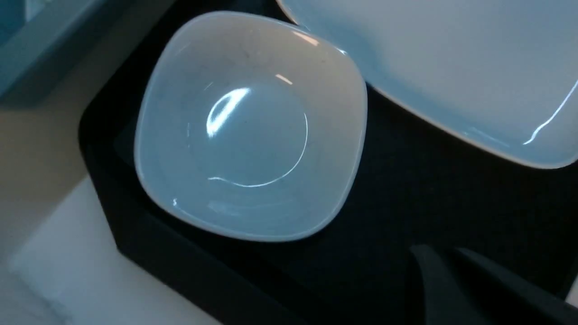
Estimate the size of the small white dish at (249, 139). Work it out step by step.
True size ≈ 12.7 cm
Edge pixels: (143, 100), (360, 156)
Size in pixels = √((360 − 143)² + (156 − 100)²) = 224 px
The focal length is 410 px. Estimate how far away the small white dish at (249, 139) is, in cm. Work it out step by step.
Distance = focal length × true size ÷ size in pixels = 410 × 12.7 ÷ 224 = 23.2 cm
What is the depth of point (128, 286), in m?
0.240
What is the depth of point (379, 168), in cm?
26.2
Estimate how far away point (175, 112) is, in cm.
24.0
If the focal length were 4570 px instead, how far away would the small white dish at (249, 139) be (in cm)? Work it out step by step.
Distance = focal length × true size ÷ size in pixels = 4570 × 12.7 ÷ 224 = 259.1 cm
